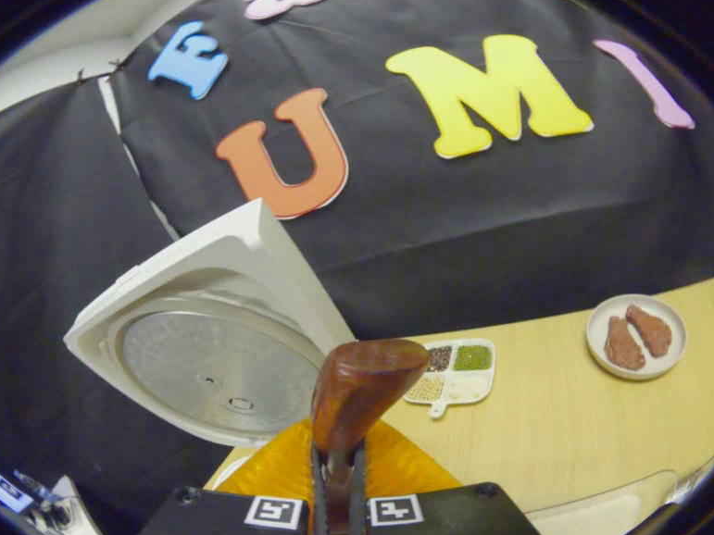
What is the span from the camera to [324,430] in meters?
0.091

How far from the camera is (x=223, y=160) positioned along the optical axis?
0.629m

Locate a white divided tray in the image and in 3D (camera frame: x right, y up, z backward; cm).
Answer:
[455, 372], at (17.5, -20.1, -46.7)

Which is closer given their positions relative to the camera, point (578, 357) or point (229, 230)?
point (229, 230)

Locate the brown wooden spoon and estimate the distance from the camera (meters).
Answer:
(360, 387), 0.077 meters

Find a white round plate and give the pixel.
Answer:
[636, 335]

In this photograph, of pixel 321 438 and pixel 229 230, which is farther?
pixel 229 230

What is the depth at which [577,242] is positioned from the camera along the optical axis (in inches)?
19.51

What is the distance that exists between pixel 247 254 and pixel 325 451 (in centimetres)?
9.7

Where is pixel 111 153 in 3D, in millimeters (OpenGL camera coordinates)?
(-674, 404, -563)

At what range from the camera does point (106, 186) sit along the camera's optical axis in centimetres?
58.7

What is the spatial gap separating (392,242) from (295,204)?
0.779ft

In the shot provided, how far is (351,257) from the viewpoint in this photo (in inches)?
26.52

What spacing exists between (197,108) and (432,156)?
0.584 meters

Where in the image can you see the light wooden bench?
[572,423]

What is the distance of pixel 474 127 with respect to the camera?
505 millimetres

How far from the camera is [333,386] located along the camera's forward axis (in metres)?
0.081

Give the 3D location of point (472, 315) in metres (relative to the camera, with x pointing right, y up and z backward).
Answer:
(0.264, -0.116, -0.632)

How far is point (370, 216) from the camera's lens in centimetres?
63.1

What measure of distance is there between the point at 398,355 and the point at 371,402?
0.060 feet

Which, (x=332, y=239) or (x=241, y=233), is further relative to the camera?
(x=332, y=239)
